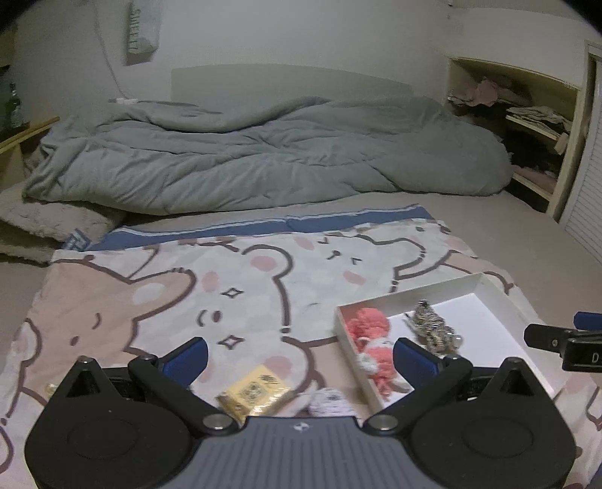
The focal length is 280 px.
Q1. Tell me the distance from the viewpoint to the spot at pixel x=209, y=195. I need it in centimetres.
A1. 68.1 cm

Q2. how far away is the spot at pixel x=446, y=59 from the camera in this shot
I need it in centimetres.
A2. 104.7 cm

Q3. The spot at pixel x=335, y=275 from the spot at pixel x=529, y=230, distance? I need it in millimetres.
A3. 805 mm

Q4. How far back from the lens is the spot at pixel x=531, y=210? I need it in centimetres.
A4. 86.2 cm

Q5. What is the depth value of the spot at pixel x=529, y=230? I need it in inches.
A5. 29.3 in

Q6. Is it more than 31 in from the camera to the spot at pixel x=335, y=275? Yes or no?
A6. no

